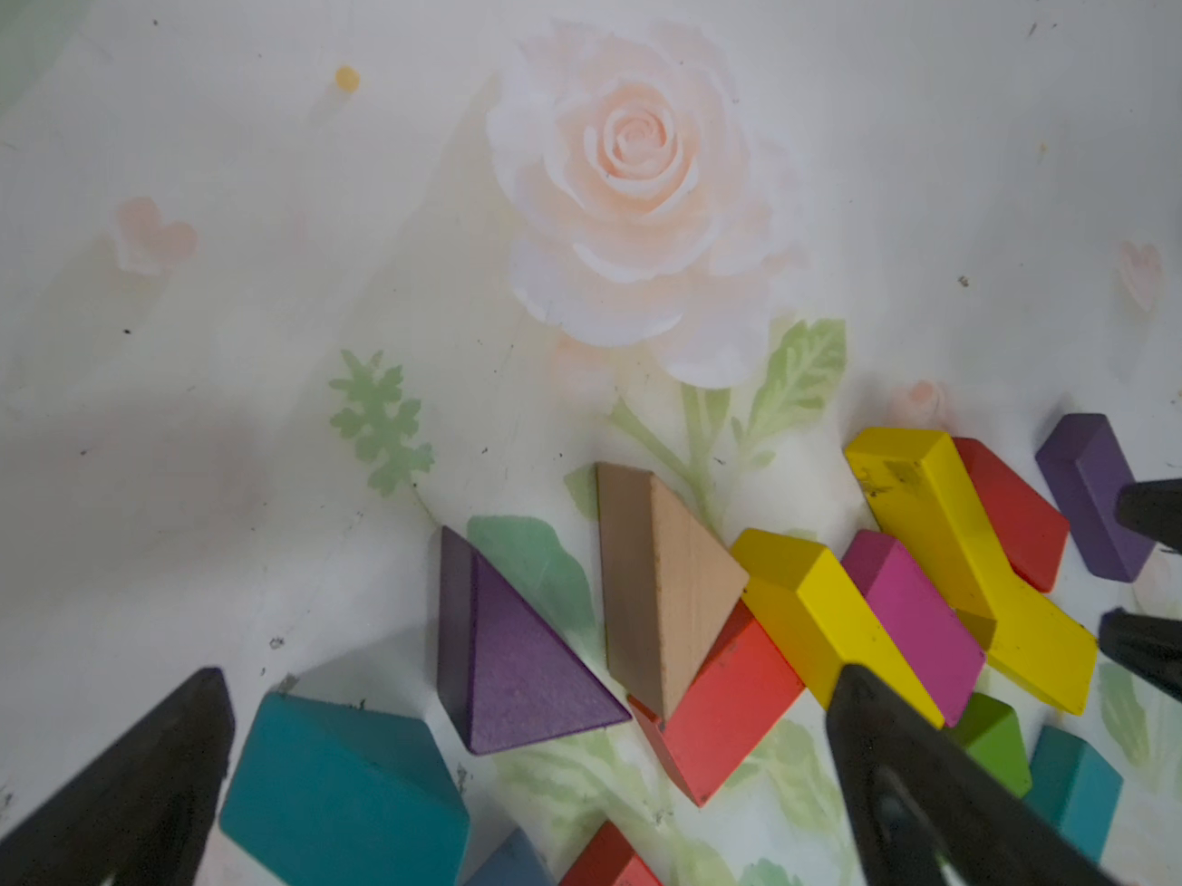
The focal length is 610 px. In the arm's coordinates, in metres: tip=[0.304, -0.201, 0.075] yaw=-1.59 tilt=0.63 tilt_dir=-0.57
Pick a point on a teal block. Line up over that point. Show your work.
Teal block: pixel (344, 794)
Spot straight below the gripper: (470, 617)
Gap right in the image ≈ -0.025 m
Gap up in the image ≈ -0.032 m
Image right, in the arm's axes = (cos(yaw), sin(yaw)) = (cos(-1.59), sin(-1.59)) = (-0.019, -1.000)
Image up, in the arm's axes = (-sin(yaw), cos(yaw)) = (1.000, -0.019)
Move = gap right · image right + gap up · image up = -0.025 · (-0.019, -1.000) + (-0.032) · (1.000, -0.019) = (-0.032, 0.026) m
Target = tip + move = (0.304, -0.201) + (-0.032, 0.026) = (0.272, -0.175) m
Distance to move = √((-0.032)² + 0.026²) = 0.041 m
Lined up already (within 0.02 m)? 0.041 ≥ 0.02, so no
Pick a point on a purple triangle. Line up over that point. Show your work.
Purple triangle: pixel (515, 674)
Spot straight below the gripper: (470, 617)
Gap right in the image ≈ 0.010 m
Gap up in the image ≈ -0.013 m
Image right, in the arm's axes = (cos(yaw), sin(yaw)) = (cos(-1.59), sin(-1.59)) = (-0.019, -1.000)
Image up, in the arm's axes = (-sin(yaw), cos(yaw)) = (1.000, -0.019)
Move = gap right · image right + gap up · image up = 0.010 · (-0.019, -1.000) + (-0.013) · (1.000, -0.019) = (-0.013, -0.010) m
Target = tip + move = (0.304, -0.201) + (-0.013, -0.010) = (0.291, -0.211) m
Distance to move = √((-0.013)² + (-0.010)²) = 0.016 m
Lined up already (within 0.02 m)? 0.016 < 0.02, so yes
